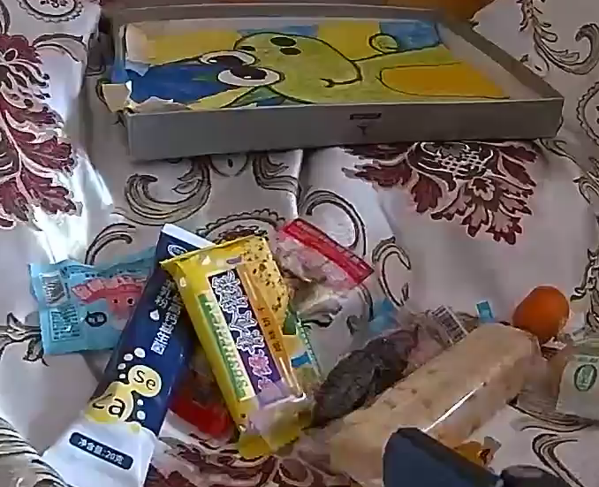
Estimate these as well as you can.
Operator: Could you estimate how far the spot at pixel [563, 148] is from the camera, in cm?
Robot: Along the camera's viewing axis, the spot at pixel [563, 148] is 50.2 centimeters out.
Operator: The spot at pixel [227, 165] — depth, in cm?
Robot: The range from the camera to the spot at pixel [227, 165] is 46.9 centimeters.
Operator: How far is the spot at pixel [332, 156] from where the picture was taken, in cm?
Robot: From the lens, the spot at pixel [332, 156] is about 46.8 centimeters away.
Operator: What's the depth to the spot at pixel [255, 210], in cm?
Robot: Looking through the camera, the spot at pixel [255, 210] is about 43.1 centimeters away.
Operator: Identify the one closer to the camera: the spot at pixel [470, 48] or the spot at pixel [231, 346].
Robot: In the depth comparison of the spot at pixel [470, 48] and the spot at pixel [231, 346], the closer one is the spot at pixel [231, 346].
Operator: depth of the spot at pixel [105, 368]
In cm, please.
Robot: The camera's distance to the spot at pixel [105, 368] comes out to 29.7 centimeters.
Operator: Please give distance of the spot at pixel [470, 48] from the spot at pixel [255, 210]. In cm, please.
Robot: The vector from the spot at pixel [470, 48] to the spot at pixel [255, 210] has a length of 34.7 centimeters.
